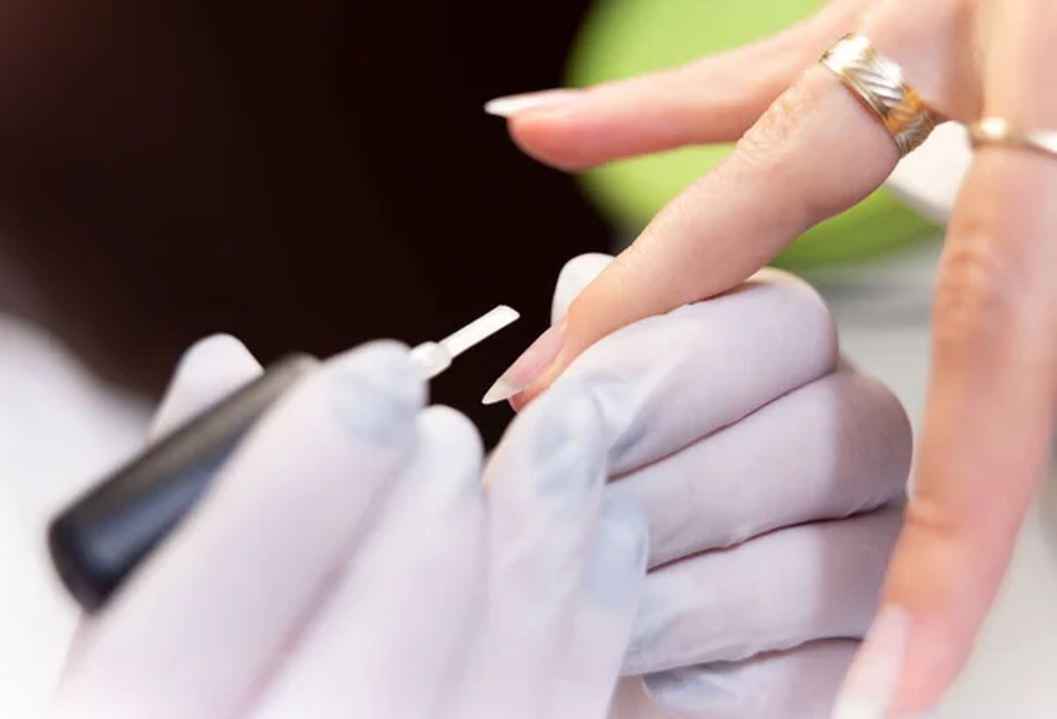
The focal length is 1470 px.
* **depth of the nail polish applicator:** 19 cm
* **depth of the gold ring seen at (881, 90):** 25 cm
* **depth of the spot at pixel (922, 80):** 25 cm
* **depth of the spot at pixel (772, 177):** 25 cm
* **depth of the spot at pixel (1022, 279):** 22 cm
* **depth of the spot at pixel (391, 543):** 20 cm
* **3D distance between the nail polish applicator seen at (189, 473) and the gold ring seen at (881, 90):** 13 cm
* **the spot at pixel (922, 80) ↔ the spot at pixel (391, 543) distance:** 12 cm
